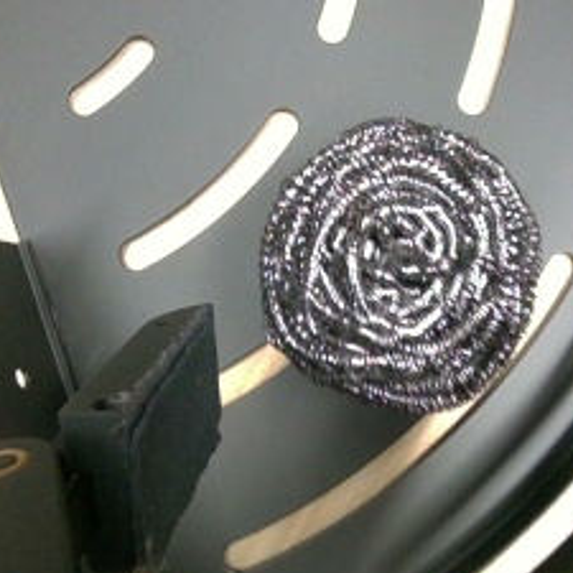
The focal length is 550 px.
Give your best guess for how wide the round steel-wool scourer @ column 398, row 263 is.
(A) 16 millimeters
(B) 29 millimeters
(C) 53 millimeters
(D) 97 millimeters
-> (C)
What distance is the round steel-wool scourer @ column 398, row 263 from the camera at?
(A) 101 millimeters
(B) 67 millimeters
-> (A)
